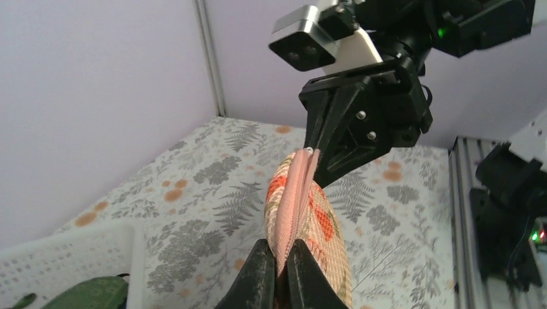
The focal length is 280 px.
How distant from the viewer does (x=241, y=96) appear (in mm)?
928

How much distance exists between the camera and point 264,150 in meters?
0.75

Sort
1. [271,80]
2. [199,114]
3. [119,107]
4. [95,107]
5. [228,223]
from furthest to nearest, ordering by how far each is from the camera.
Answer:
[199,114]
[271,80]
[119,107]
[95,107]
[228,223]

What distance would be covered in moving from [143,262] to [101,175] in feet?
1.23

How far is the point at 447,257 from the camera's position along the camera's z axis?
0.44m

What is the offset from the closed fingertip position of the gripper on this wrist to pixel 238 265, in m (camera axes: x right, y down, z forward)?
(-0.060, 0.149, 0.362)

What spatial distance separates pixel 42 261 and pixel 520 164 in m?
0.68

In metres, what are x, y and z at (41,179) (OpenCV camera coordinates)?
(-0.446, 0.049, 0.528)

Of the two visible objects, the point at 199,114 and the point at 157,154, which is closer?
the point at 157,154

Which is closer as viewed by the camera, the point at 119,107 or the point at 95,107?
the point at 95,107

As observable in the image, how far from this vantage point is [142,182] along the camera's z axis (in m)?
0.67

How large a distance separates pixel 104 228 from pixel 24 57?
33.0 centimetres

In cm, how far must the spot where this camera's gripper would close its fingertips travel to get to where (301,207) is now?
1.8

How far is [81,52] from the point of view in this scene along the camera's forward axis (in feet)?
1.79

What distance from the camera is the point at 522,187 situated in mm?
364

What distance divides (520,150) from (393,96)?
11.86 inches

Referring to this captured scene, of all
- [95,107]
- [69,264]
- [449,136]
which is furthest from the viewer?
[449,136]

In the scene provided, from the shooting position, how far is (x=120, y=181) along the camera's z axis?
2.240 ft

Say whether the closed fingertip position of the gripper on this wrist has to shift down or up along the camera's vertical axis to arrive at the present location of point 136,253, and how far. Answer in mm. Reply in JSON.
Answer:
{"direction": "down", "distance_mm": 97}

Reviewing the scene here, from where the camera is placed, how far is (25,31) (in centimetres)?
46.2

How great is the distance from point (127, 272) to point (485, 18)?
54.0 centimetres

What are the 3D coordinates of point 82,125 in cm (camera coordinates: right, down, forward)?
(-40.1, -5.8, 57.8)

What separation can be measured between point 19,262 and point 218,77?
69.4 centimetres

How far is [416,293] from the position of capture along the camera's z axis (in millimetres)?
393

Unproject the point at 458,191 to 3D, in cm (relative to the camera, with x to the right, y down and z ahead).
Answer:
(36.8, 7.6, 55.5)

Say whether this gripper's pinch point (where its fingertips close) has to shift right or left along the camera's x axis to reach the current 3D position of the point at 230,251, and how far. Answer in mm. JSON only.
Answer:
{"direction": "left", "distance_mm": 78}
